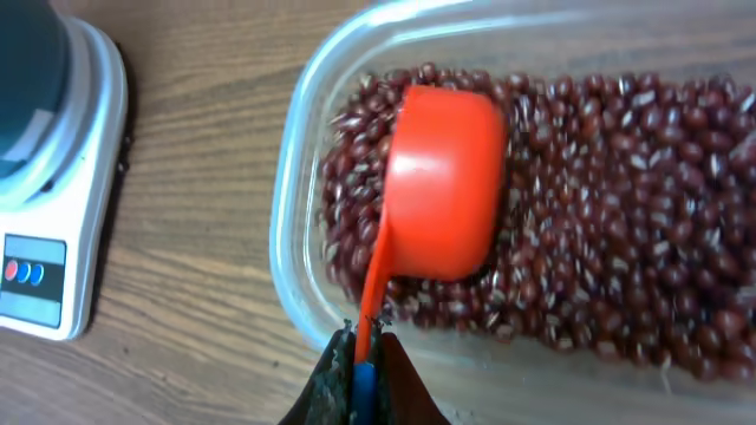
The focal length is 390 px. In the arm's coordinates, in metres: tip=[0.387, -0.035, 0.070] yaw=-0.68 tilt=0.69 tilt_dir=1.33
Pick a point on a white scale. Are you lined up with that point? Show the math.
White scale: pixel (51, 218)
Where the gripper would land if lowered vertically: (418, 329)
Error right in the image ~ -0.242 m
Error up in the image ~ 0.055 m
Image right, in the arm's axes = (cos(yaw), sin(yaw)) = (cos(-0.68), sin(-0.68)) = (0.778, -0.629)
Image up, in the arm's axes = (-sin(yaw), cos(yaw)) = (0.629, 0.778)
Move = error right * image right + error up * image up = -0.242 * (0.778, -0.629) + 0.055 * (0.629, 0.778) = (-0.154, 0.195) m
Target = tip + move = (0.387, -0.035) + (-0.154, 0.195) = (0.233, 0.160) m
Distance to move = sqrt((-0.154)**2 + 0.195**2) = 0.248 m
Lined up (within 0.02 m)? 0.248 >= 0.02, so no
